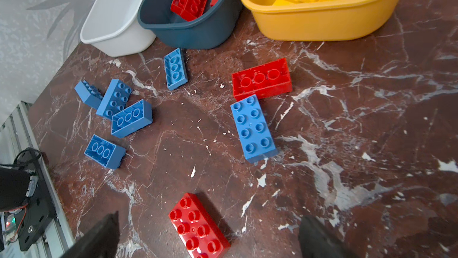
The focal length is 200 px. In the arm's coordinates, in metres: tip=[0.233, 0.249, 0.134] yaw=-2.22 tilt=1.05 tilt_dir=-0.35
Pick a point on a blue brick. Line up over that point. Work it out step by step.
Blue brick: pixel (256, 140)
Spot straight below the gripper: (262, 225)
Gap right in the image: about 0.009 m (measured parallel to the ground, though from here the point appears left of the landing spot)
Gap up in the image: about 0.073 m
Image right, in the arm's axes = (cos(yaw), sin(yaw)) = (cos(-2.22), sin(-2.22)) = (-0.605, -0.797)
Image up, in the arm's axes = (-sin(yaw), cos(yaw)) = (0.797, -0.605)
Move = gap right * image right + gap up * image up = 0.009 * (-0.605, -0.797) + 0.073 * (0.797, -0.605) = (0.053, -0.051) m
Goal = tip + move = (0.233, 0.249) + (0.053, -0.051) = (0.286, 0.198) m
Distance to move = sqrt(0.053^2 + (-0.051)^2) = 0.074 m
Lined up before the move (within 0.02 m)? 0.074 >= 0.02, so no
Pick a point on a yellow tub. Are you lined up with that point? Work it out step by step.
Yellow tub: pixel (345, 19)
Spot straight below the gripper: (262, 225)
Gap right in the image: about 0.112 m
Gap up in the image: about 0.159 m
Image right, in the arm's axes = (cos(yaw), sin(yaw)) = (cos(-2.22), sin(-2.22)) = (-0.605, -0.797)
Image up, in the arm's axes = (-sin(yaw), cos(yaw)) = (0.797, -0.605)
Move = gap right * image right + gap up * image up = 0.112 * (-0.605, -0.797) + 0.159 * (0.797, -0.605) = (0.059, -0.185) m
Goal = tip + move = (0.233, 0.249) + (0.059, -0.185) = (0.292, 0.064) m
Distance to move = sqrt(0.059^2 + (-0.185)^2) = 0.194 m
Lined up (within 0.02 m)? 0.194 >= 0.02, so no
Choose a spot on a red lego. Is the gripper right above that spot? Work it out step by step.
Red lego: pixel (206, 243)
Spot straight below the gripper: (262, 225)
Gap right in the image: about -0.052 m
Gap up in the image: about -0.013 m
Image right, in the arm's axes = (cos(yaw), sin(yaw)) = (cos(-2.22), sin(-2.22)) = (-0.605, -0.797)
Image up, in the arm's axes = (-sin(yaw), cos(yaw)) = (0.797, -0.605)
Move = gap right * image right + gap up * image up = -0.052 * (-0.605, -0.797) + (-0.013) * (0.797, -0.605) = (0.021, 0.049) m
Goal = tip + move = (0.233, 0.249) + (0.021, 0.049) = (0.254, 0.298) m
Distance to move = sqrt(0.021^2 + 0.049^2) = 0.053 m
Lined up (within 0.02 m)? 0.053 >= 0.02, so no
